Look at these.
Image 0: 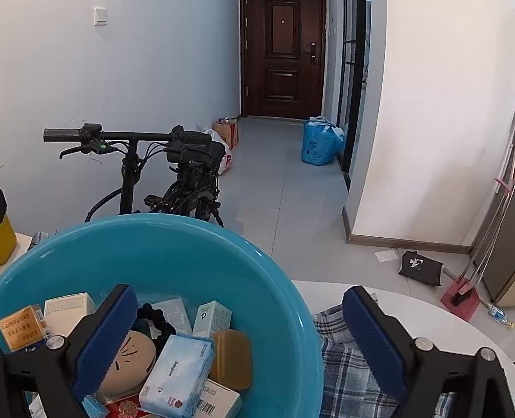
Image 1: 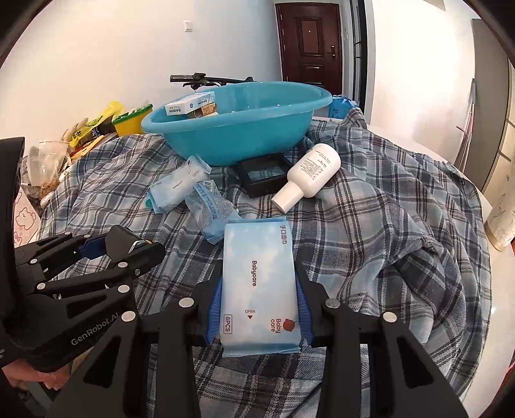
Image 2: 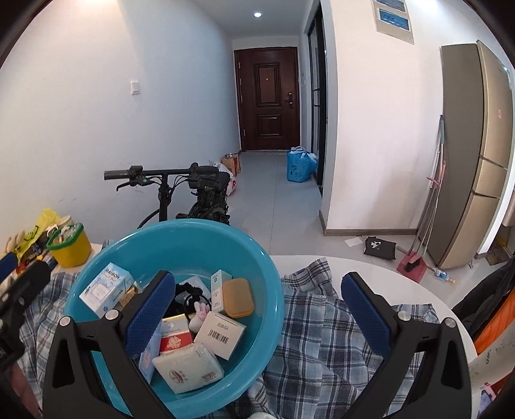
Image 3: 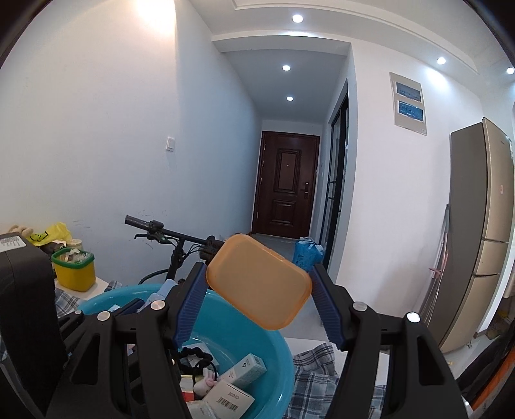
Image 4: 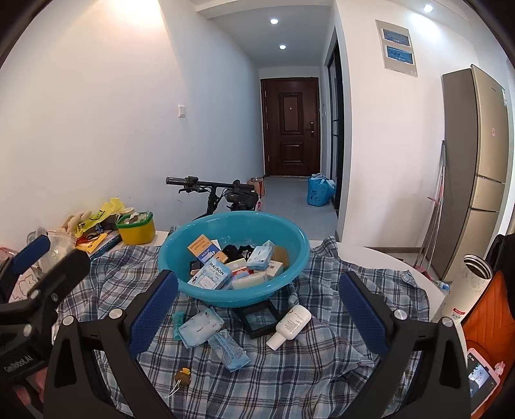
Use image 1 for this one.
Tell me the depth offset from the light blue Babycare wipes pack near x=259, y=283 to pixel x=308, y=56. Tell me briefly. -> That's about 2711 mm.
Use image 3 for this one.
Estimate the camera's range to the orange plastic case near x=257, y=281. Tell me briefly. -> Looks like 102 mm.
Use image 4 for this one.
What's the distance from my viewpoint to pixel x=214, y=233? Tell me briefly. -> That's 574 mm.
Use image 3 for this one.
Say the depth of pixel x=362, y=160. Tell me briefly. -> Roughly 1197 mm.
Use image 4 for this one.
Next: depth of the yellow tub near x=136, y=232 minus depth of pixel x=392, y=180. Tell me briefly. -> I'd say -760 mm.
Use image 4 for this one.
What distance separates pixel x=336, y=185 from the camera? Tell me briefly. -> It's 2653 mm away.
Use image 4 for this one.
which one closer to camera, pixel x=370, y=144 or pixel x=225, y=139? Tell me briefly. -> pixel x=370, y=144
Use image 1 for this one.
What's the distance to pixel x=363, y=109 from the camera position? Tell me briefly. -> 1946 mm, roughly.
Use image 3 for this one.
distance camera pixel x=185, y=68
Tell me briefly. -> Somewhere near 1102 mm.
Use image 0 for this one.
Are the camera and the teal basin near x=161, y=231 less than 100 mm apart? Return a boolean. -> False
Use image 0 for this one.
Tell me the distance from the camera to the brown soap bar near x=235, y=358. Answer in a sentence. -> The camera is 214 mm from the brown soap bar near x=235, y=358.
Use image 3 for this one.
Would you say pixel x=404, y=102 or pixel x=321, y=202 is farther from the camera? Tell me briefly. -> I'd go with pixel x=321, y=202.
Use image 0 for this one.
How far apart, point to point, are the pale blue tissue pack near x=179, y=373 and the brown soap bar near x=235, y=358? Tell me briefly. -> Best guess: 57 mm.
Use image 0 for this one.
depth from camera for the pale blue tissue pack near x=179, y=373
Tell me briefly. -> 176 mm.
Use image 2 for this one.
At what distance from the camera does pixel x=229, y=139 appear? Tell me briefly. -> 3108 mm or so.
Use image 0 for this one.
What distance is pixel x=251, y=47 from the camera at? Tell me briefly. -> It's roughly 3306 mm from the lens.
